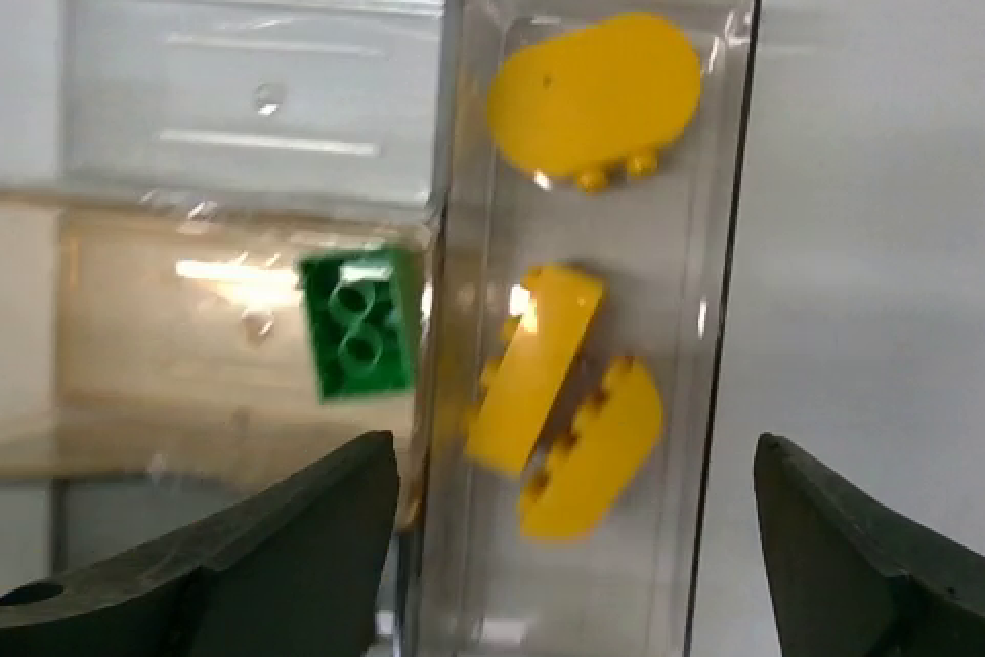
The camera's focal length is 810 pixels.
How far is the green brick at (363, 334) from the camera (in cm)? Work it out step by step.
True span ≈ 4.6 cm
Endpoints: (356, 250), (369, 395)
Apparent span = sqrt((369 - 356)^2 + (395 - 250)^2) = 146 px
Depth = focal length * true span / apparent span = 810 * 4.6 / 146 = 25.5 cm
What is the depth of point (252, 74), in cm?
27.1
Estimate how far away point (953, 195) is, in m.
0.262
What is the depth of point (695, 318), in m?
0.271
